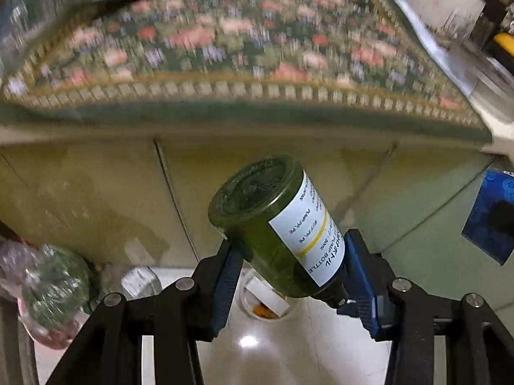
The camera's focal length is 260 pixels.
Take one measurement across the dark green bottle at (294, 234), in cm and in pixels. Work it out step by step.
Actual span: about 6.6 cm
Opposite edges: (236, 173), (341, 283)
Apparent span = sqrt((341 - 236)^2 + (283 - 173)^2) = 152 px
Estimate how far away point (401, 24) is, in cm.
49.4
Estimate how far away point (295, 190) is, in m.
0.085
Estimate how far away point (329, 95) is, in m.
0.261
